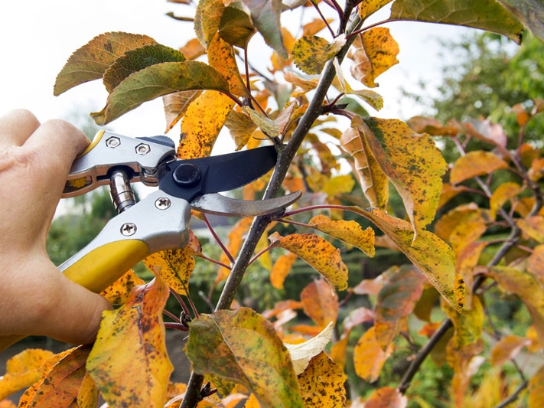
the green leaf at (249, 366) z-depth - 24.6 cm.
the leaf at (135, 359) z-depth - 23.9 cm.
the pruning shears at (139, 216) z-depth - 30.8 cm.
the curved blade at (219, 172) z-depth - 32.3 cm.
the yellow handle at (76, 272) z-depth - 28.6 cm.
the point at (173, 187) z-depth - 32.0 cm.
